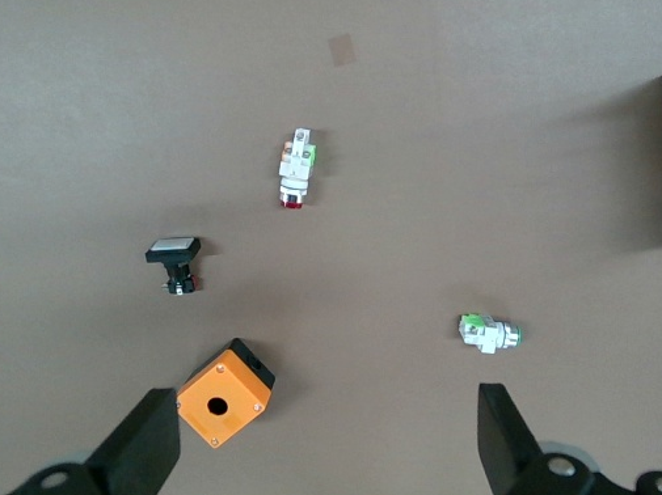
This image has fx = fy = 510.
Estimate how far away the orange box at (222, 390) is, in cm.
53.9
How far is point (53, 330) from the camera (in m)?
0.587
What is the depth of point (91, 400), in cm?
60.3
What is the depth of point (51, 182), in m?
0.554
